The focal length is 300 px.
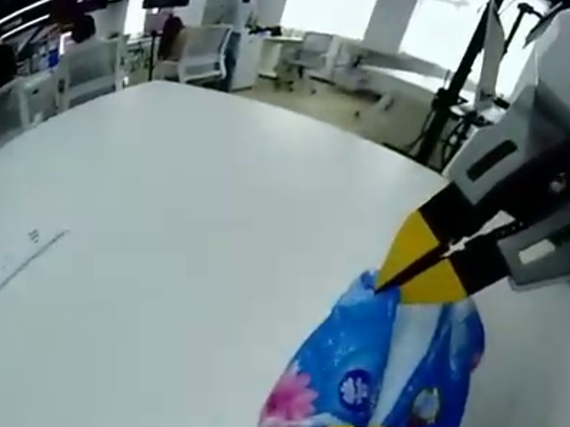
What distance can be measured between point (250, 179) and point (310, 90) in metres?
3.893

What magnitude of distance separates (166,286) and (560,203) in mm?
247

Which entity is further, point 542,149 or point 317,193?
point 317,193

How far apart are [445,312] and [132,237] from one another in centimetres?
25.8

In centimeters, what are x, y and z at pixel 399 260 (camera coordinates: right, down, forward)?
(5.5, 2.2, 13.6)

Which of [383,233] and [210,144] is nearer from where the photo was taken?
[383,233]

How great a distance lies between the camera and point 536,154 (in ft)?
0.305

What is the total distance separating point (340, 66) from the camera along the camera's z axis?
3.872m

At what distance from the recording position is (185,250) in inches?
9.66

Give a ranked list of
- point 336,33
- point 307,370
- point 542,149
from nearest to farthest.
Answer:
point 542,149
point 307,370
point 336,33

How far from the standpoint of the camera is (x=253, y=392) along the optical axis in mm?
153

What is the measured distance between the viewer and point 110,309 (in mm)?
192

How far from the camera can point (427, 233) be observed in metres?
0.127

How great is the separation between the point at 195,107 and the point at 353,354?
0.572m

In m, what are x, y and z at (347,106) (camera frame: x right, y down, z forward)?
(0.673, -1.310, 3.429)

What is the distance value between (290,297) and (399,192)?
0.227 meters

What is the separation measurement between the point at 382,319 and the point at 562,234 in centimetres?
9.3

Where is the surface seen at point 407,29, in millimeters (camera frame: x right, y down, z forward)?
(1406, -2633, 3342)

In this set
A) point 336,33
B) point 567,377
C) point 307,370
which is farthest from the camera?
point 336,33

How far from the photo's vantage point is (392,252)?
0.458ft

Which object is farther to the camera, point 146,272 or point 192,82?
point 192,82

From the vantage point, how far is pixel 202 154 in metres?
0.392

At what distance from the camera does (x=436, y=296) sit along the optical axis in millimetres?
121
